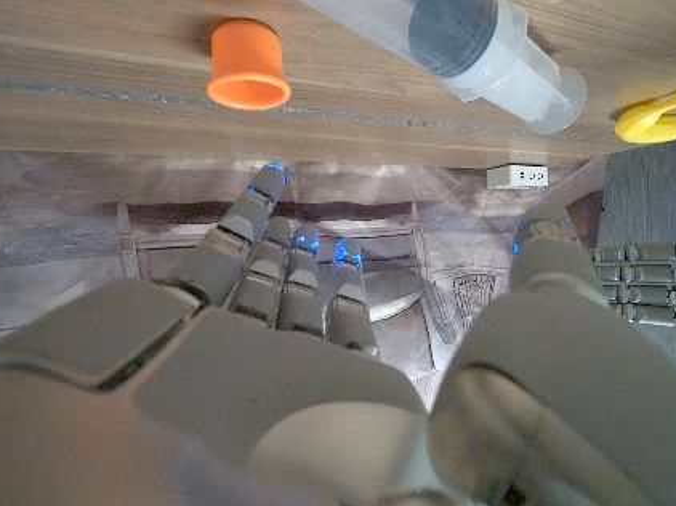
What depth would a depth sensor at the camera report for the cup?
23.3 cm.

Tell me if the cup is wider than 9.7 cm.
No.

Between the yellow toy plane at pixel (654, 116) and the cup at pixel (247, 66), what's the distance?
52.1 cm.

